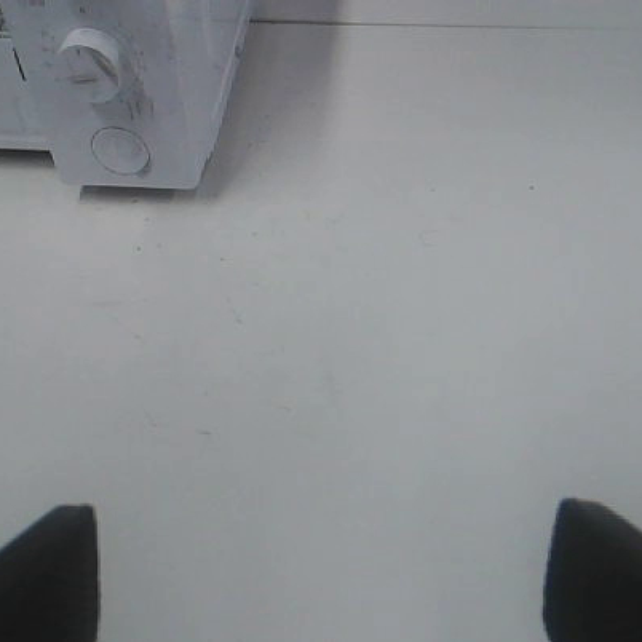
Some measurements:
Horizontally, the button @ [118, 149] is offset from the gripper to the left.
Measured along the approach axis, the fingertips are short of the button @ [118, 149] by 420 millimetres.
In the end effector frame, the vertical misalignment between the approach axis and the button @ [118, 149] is 12 millimetres up.
